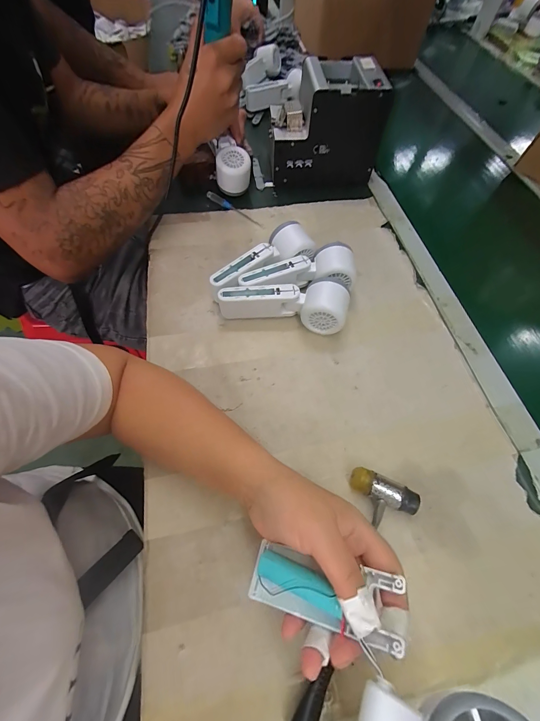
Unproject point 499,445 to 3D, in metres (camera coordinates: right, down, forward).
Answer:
(0.259, 0.096, 0.339)

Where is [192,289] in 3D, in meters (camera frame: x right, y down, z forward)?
(-0.112, -0.102, 0.435)

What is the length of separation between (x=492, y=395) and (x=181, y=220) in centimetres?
52.4

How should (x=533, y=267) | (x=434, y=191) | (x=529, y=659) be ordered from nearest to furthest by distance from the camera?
(x=529, y=659), (x=533, y=267), (x=434, y=191)

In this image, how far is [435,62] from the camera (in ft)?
3.693

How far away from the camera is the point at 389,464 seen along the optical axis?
1.080 feet

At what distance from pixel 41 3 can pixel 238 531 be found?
35.17 inches

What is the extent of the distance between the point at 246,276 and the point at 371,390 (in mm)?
219

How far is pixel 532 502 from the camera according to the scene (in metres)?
0.310

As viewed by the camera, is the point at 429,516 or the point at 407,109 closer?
the point at 429,516

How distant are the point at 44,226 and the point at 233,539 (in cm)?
40.5

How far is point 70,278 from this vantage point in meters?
0.406

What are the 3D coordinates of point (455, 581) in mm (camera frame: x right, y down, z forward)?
(172, 205, 279)

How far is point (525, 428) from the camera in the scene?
0.350 meters

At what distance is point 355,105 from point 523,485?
1.839 ft

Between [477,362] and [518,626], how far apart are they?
26.9 centimetres

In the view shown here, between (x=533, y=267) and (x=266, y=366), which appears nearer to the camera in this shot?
(x=266, y=366)

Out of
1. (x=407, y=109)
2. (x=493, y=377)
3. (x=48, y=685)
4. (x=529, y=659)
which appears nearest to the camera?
(x=48, y=685)

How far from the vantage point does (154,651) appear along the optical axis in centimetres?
24.5

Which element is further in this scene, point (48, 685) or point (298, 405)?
point (298, 405)

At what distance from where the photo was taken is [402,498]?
11.30 inches

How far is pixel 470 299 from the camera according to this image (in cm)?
88.3

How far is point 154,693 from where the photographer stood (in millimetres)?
234
